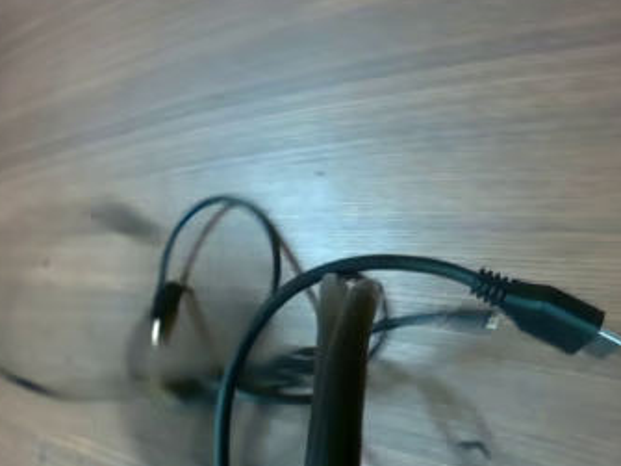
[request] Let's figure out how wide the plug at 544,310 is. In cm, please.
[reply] 2.7 centimeters
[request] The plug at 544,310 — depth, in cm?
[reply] 31.6 centimeters
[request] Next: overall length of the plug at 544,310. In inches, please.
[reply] 3.1 inches
